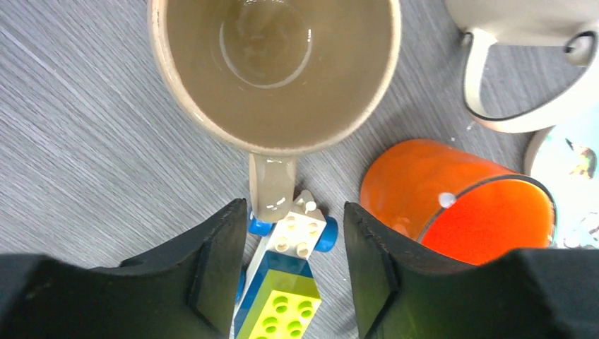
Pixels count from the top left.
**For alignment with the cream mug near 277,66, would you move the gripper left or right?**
Left

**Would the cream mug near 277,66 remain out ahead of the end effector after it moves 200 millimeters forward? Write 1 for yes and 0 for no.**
0

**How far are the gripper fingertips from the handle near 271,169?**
About 2.9 centimeters

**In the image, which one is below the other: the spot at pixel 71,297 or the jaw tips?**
The spot at pixel 71,297

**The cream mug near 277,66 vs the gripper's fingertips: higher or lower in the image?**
Higher

